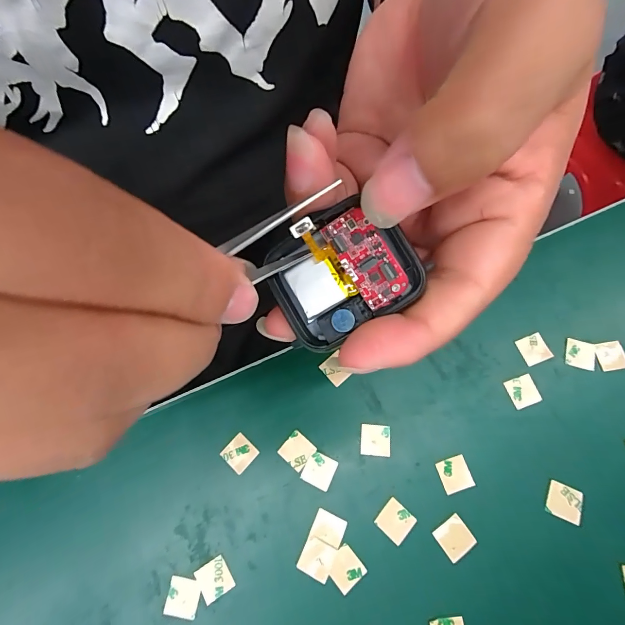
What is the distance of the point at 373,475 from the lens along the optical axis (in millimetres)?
177

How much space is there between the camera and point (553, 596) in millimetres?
159

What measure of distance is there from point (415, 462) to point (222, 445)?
0.10m

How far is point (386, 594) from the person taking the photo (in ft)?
0.52

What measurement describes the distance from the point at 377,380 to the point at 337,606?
0.348 feet

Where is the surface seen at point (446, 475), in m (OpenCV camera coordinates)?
(0.068, 0.083, 0.175)

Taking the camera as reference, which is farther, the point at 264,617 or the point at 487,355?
the point at 487,355

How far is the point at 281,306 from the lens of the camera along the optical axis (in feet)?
0.36

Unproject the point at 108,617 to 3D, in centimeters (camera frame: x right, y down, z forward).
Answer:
(-9.6, 14.4, 16.3)

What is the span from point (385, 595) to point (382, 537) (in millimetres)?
23

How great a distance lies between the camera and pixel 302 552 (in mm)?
167

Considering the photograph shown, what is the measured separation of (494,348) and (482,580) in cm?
11.3

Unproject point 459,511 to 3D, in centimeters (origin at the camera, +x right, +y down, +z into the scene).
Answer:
(7.2, 9.8, 17.0)

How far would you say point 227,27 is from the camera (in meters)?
0.15

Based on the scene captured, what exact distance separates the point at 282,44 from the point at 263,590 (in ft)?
0.86

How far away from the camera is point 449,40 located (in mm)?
91

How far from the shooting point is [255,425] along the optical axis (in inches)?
7.37

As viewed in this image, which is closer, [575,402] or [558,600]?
[558,600]

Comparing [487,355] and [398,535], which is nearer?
[398,535]

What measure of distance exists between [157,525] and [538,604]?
0.605 feet

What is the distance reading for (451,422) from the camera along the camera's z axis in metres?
0.18
